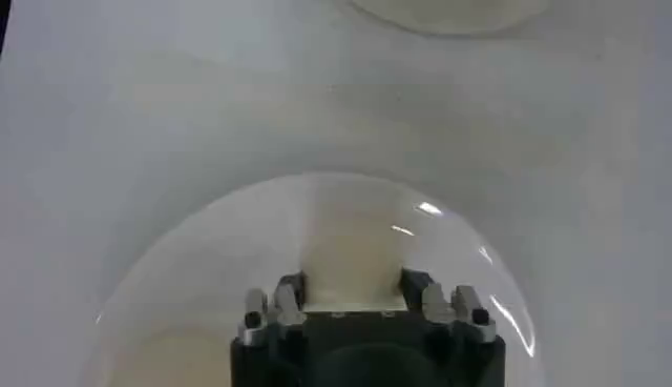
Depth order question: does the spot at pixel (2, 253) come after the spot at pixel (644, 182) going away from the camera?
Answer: no
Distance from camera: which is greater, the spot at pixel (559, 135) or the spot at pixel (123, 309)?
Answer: Of the two, the spot at pixel (559, 135) and the spot at pixel (123, 309), the farther is the spot at pixel (559, 135).
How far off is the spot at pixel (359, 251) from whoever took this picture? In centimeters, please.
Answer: The estimated depth of the spot at pixel (359, 251) from the camera is 23.4 centimeters.
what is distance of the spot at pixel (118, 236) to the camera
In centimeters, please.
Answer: The camera sees the spot at pixel (118, 236) at a depth of 22.5 centimeters.
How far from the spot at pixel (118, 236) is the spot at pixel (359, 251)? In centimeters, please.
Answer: The Euclidean distance from the spot at pixel (359, 251) to the spot at pixel (118, 236) measures 16.1 centimeters.
